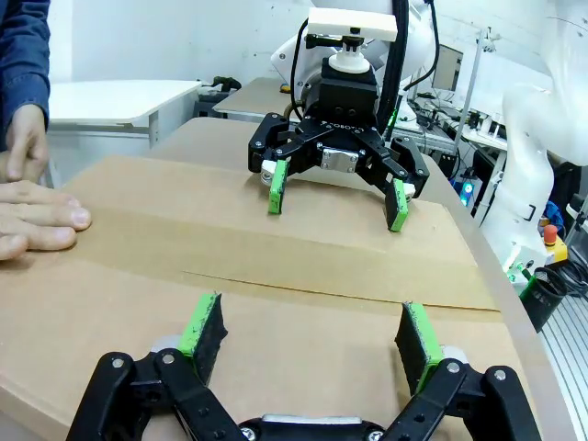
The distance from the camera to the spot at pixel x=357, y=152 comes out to 272 millimeters.
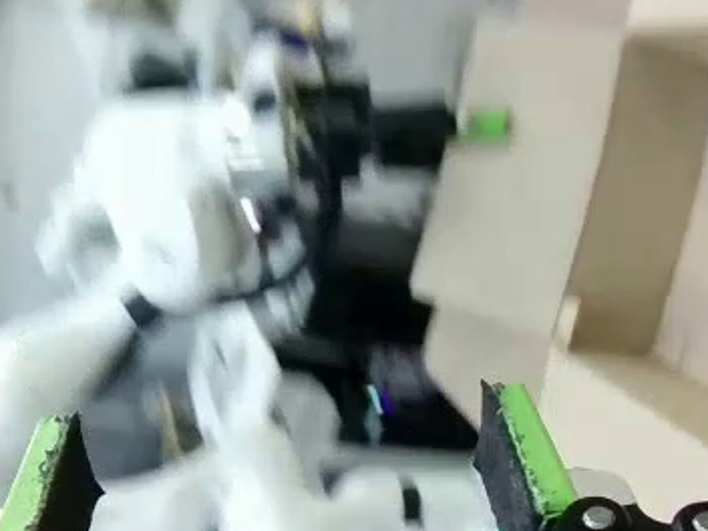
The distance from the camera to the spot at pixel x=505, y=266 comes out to 573 millimeters.
